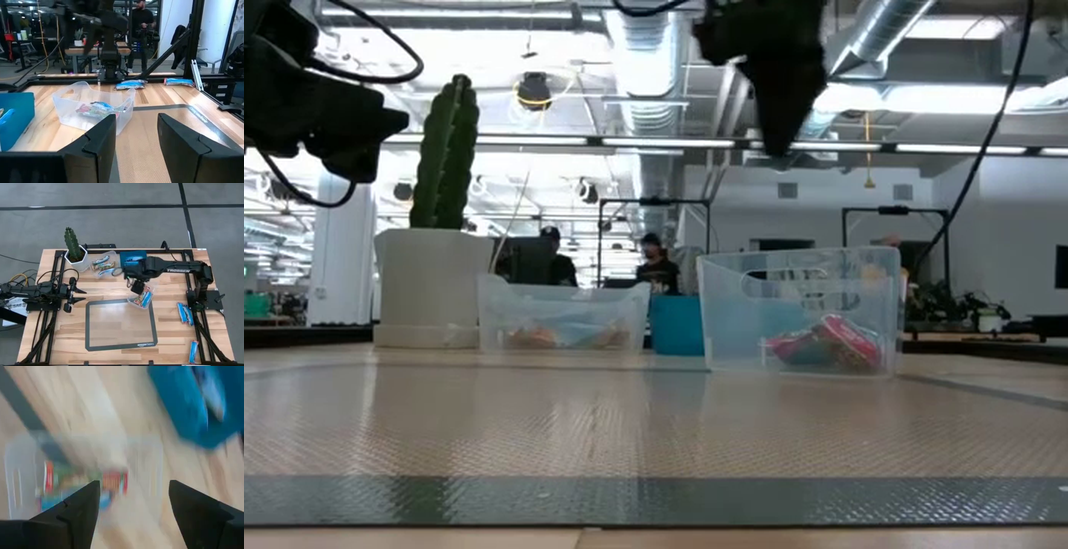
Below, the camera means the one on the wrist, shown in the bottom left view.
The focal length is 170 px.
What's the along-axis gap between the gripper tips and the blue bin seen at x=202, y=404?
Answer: 20.5 centimetres
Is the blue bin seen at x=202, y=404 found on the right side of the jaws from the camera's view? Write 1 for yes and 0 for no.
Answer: 1
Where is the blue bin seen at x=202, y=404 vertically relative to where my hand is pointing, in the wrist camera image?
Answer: up 4.4 centimetres
